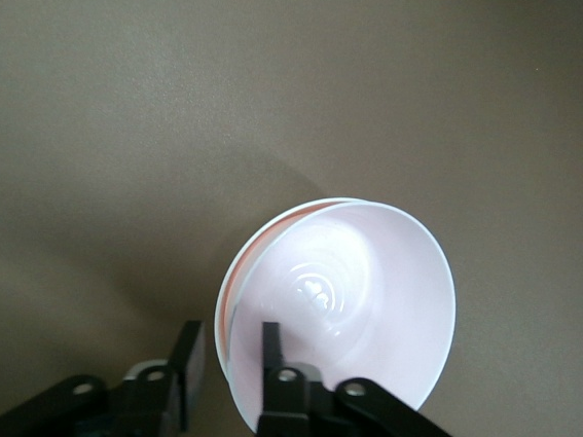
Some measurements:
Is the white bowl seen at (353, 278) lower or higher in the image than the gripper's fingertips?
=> Higher.
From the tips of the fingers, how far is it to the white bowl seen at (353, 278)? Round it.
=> About 8 centimeters.
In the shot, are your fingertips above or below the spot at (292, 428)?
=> Above.
